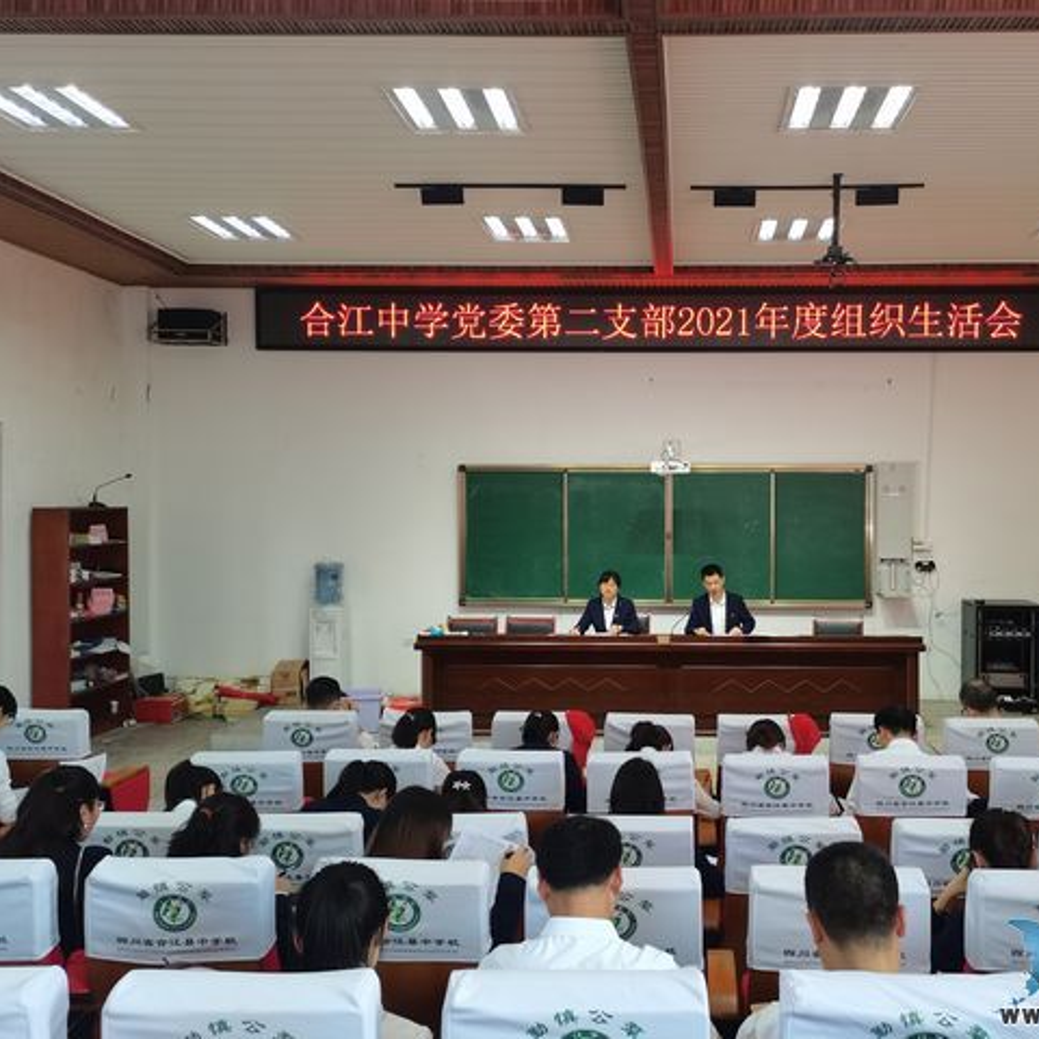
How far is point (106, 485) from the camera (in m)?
8.435
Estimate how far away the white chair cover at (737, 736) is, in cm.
490.8
